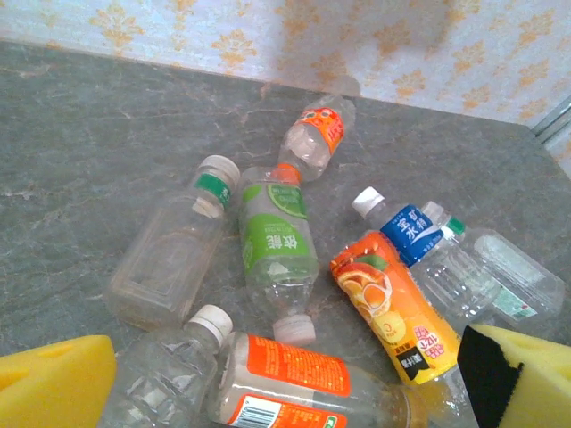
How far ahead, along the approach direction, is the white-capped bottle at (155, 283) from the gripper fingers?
Roughly 12.5 centimetres ahead of the tips.
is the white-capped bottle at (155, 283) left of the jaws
Yes.
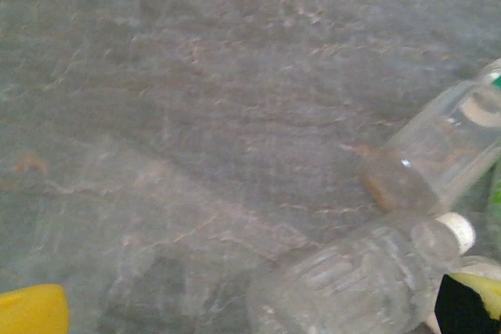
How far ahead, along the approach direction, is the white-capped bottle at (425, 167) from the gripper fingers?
Roughly 13.9 centimetres ahead of the tips.
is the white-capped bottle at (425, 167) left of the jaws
No.
